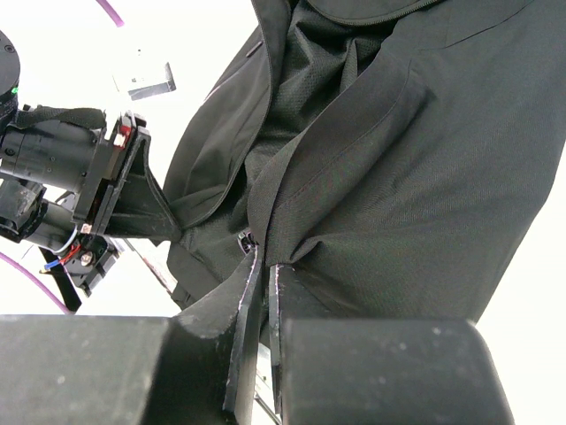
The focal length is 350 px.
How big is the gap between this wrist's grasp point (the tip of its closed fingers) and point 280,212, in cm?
4.5

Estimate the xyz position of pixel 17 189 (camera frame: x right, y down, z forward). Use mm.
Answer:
(-316, -34, 407)

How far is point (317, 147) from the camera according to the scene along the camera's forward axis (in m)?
0.201

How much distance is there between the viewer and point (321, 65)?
0.277m

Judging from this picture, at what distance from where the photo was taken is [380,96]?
0.226m

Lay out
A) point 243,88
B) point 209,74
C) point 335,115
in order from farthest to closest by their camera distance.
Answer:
point 209,74 → point 243,88 → point 335,115

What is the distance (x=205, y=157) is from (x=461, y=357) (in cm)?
32.4

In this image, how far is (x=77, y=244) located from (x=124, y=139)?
0.286m

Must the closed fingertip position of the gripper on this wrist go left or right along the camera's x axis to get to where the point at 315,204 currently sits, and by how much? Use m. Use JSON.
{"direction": "right", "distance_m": 0.025}

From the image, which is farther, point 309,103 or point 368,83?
point 309,103

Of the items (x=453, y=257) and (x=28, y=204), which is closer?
(x=453, y=257)

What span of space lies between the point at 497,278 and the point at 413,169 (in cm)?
8.6

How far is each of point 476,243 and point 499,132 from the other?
7.5cm

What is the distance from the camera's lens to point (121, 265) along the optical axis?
425mm

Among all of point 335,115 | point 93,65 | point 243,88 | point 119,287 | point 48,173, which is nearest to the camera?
point 335,115

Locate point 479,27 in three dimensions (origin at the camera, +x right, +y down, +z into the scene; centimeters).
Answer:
(14.8, -14.3, 25.8)

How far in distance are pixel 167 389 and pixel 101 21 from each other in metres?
0.832

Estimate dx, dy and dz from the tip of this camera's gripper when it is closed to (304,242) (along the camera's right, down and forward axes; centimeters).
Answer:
(1.9, -0.2, 5.5)

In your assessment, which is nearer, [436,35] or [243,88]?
[436,35]

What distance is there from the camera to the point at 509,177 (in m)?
0.215

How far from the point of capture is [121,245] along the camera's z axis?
17.46 inches

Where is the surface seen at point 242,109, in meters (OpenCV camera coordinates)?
(-0.038, -0.102, 0.325)

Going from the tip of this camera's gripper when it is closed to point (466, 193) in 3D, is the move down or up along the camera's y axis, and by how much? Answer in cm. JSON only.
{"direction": "up", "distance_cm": 3.2}

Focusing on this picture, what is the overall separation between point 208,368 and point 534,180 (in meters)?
0.240

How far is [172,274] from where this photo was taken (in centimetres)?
34.1

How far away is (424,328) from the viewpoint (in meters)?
0.034

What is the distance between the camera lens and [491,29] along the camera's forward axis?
254 millimetres
